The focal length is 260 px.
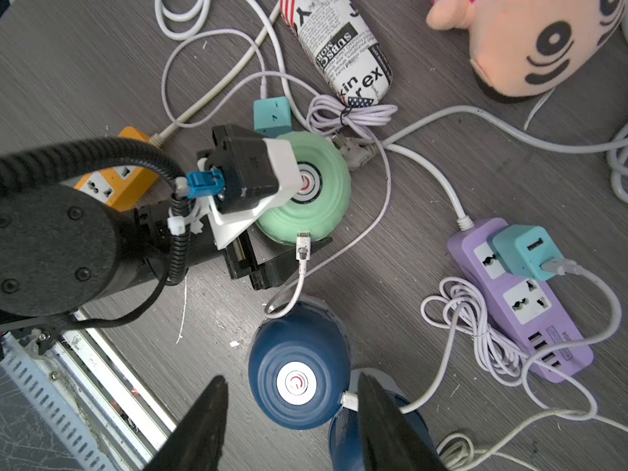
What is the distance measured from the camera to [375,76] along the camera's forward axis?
0.884 ft

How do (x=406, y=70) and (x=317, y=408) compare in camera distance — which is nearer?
(x=317, y=408)

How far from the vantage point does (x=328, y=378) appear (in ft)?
0.64

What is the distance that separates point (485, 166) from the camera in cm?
30.4

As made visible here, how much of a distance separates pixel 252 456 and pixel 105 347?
22.4cm

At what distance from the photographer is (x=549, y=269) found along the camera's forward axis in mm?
222

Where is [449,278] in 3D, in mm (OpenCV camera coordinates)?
(139, 41, 283)

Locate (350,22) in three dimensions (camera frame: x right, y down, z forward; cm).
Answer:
(3.5, -19.8, 26.8)

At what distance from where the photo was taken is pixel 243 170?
0.13 meters

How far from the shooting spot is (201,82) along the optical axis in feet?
1.05

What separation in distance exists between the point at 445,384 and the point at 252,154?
31.0cm

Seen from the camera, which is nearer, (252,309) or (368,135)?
(368,135)

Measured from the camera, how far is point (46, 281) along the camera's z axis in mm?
114

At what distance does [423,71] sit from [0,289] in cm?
38.3

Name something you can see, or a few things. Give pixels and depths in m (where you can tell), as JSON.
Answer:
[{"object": "mint green grinder", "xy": [321, 195], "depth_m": 0.198}, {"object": "teal adapter", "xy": [524, 249], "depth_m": 0.231}, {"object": "purple power strip", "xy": [521, 302], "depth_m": 0.274}, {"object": "loose white cable plug", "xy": [303, 246]}]

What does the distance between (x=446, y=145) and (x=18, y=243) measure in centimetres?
35.5

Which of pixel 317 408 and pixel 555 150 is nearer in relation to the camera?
pixel 317 408

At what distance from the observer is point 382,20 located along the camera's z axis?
1.017 ft
